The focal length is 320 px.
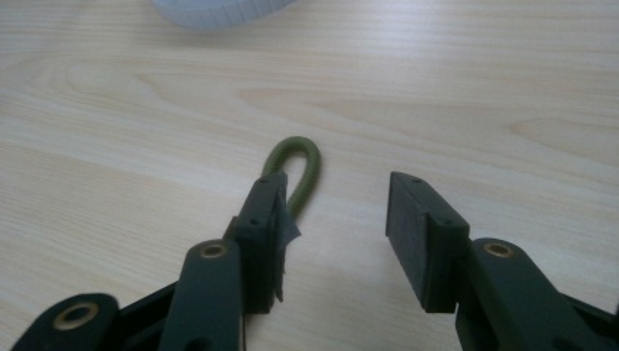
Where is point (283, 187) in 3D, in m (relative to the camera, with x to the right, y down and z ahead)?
(-0.007, 0.003, 0.098)

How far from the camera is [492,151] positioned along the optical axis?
0.456ft

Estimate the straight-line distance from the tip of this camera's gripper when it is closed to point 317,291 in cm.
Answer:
4.3

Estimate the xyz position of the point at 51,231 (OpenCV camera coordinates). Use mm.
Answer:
(-142, 31, 174)

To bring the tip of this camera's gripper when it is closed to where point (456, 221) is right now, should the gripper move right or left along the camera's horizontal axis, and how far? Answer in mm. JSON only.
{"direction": "right", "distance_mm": 25}

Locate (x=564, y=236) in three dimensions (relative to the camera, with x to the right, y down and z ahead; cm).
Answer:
(9.6, 2.2, 11.8)

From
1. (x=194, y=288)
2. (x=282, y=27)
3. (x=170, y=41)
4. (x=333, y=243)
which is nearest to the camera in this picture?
(x=194, y=288)

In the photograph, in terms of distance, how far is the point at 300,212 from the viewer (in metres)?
0.147

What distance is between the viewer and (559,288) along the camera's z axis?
4.35 inches

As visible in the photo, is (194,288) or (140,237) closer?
(194,288)

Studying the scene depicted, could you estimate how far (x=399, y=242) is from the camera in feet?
0.308

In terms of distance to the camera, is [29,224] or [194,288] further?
[29,224]

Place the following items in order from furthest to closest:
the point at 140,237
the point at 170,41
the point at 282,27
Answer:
the point at 170,41 → the point at 282,27 → the point at 140,237

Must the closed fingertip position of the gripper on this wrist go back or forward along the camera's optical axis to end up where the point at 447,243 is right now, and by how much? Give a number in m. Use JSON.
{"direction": "back", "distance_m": 0.040}

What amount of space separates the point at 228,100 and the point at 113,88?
0.311 ft

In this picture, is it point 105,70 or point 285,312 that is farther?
point 105,70

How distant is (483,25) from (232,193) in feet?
0.534

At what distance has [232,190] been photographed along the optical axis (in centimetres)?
16.0

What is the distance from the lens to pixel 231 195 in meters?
0.159

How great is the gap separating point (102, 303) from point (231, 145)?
123 mm

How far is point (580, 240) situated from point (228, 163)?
155 mm

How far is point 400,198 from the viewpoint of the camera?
9.2 centimetres

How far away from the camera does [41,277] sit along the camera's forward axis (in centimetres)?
16.2

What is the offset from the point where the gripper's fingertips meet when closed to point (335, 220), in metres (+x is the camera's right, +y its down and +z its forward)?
(0.003, 0.011, 0.028)

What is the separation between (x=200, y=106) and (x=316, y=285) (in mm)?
128

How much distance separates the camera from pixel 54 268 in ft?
0.531

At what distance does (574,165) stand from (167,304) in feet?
0.508
